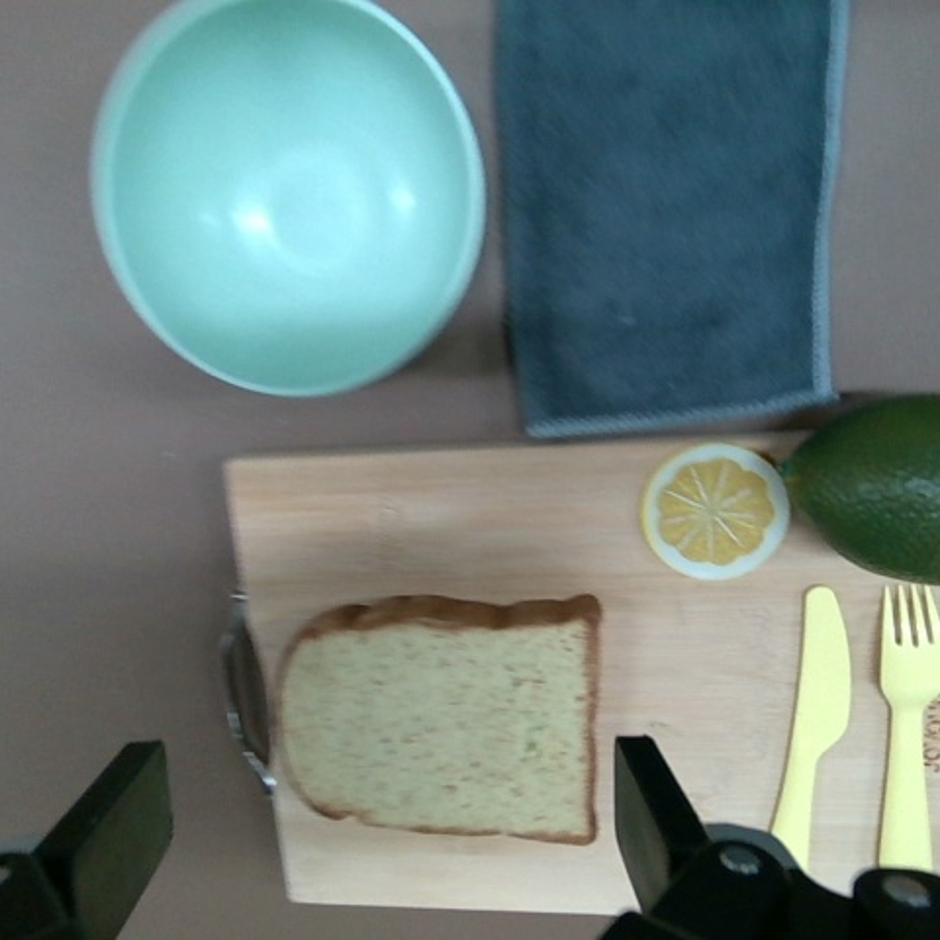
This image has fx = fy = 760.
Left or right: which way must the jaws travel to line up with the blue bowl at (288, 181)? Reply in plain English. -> To bring the tool in line with the blue bowl at (288, 181), nudge it left.
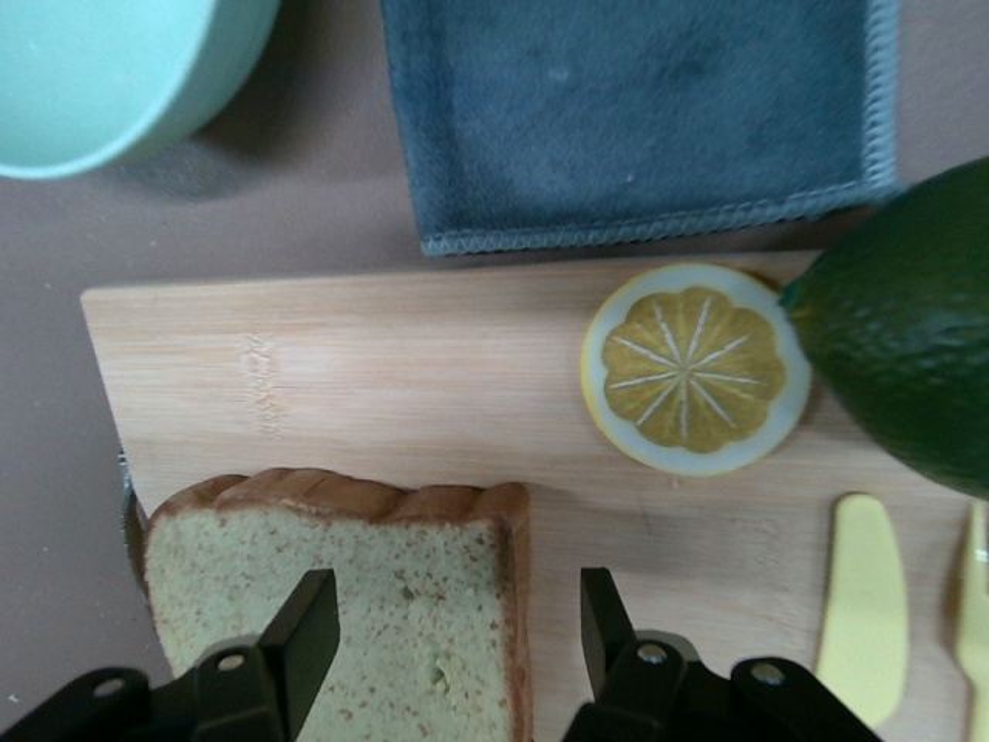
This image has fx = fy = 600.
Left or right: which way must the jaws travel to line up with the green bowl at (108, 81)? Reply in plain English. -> To bring the tool in line with the green bowl at (108, 81), nudge it left.
